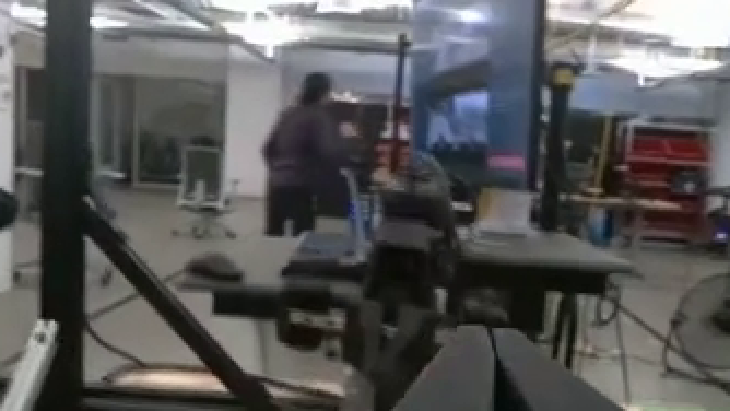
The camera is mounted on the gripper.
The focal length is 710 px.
> Taking 6 m as the threshold, is the point at x=5, y=31 beyond it from the camera?
no
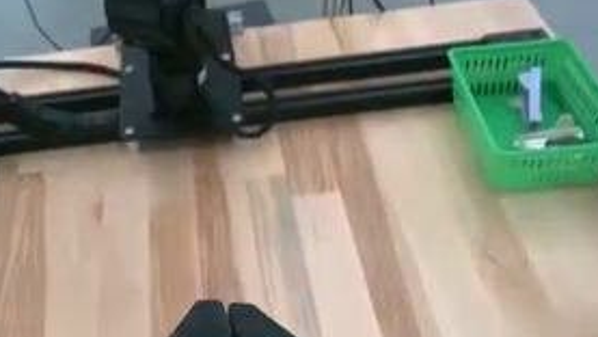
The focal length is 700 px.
> Taking 2 m as the threshold, is the point at x=508, y=33 beyond it from the camera?
no
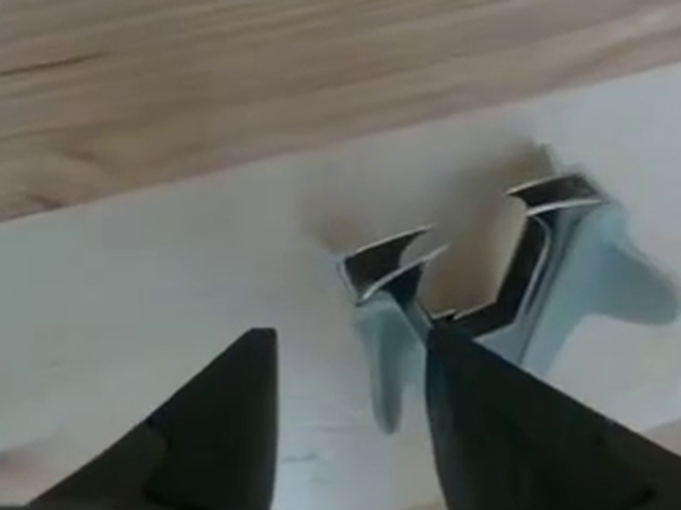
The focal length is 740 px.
> Taking 0.1 m as the threshold, is the staple remover near x=511, y=283 beyond it from the camera?
yes
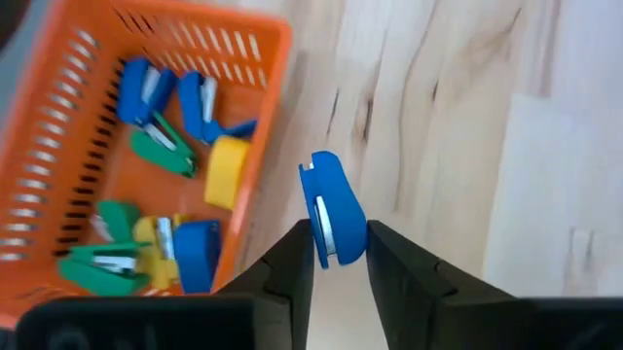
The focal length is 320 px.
> Taking 0.09 m as the threshold, is the wooden table near x=467, y=146 beyond it from the camera?
yes
